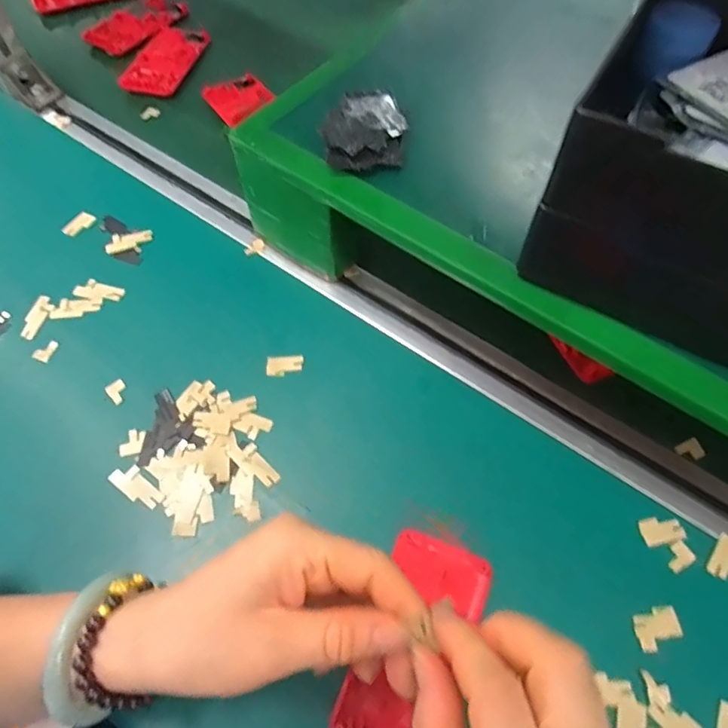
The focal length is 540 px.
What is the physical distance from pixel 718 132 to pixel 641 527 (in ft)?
0.784

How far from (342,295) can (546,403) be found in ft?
0.603

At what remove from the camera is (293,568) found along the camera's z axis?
208mm

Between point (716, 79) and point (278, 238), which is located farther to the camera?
point (278, 238)

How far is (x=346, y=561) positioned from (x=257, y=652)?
0.046m

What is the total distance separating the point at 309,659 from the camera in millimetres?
202

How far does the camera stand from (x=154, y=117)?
1.838 ft

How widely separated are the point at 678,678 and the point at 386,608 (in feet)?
0.719

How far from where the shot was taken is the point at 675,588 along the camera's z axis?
0.334 m

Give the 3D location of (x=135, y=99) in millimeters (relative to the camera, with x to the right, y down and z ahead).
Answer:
(-241, -278, 564)

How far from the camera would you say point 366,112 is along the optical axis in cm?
36.7

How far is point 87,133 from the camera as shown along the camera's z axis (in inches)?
21.44

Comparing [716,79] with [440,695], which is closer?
[440,695]

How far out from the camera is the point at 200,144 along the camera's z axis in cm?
58.2

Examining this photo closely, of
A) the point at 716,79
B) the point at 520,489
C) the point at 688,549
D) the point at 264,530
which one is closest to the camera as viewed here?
the point at 264,530

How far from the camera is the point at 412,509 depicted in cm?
45.5

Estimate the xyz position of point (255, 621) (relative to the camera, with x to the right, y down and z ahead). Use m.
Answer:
(-0.041, 0.098, 0.203)

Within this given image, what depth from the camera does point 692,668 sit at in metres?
0.314

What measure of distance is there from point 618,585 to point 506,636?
0.612ft

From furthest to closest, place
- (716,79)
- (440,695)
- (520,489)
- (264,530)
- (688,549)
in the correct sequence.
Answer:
(520,489), (688,549), (716,79), (264,530), (440,695)

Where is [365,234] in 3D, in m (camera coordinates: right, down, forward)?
(0.001, -0.108, 0.446)

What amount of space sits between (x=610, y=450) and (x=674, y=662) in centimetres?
13.1

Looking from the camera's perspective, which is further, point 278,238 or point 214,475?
point 278,238
